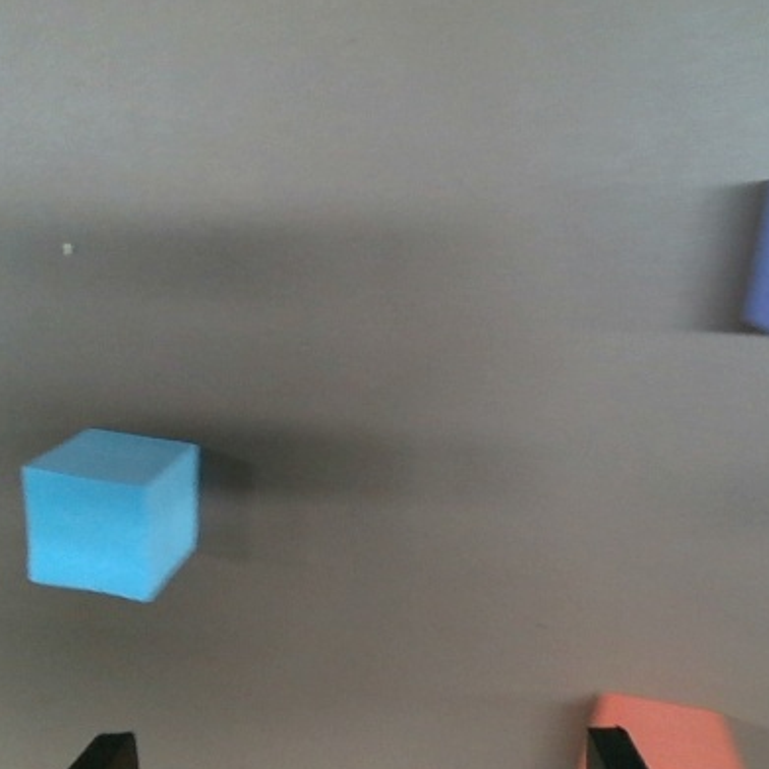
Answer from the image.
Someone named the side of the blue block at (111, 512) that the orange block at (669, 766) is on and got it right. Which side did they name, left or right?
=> Right.
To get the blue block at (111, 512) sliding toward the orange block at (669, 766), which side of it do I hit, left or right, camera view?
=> Left.
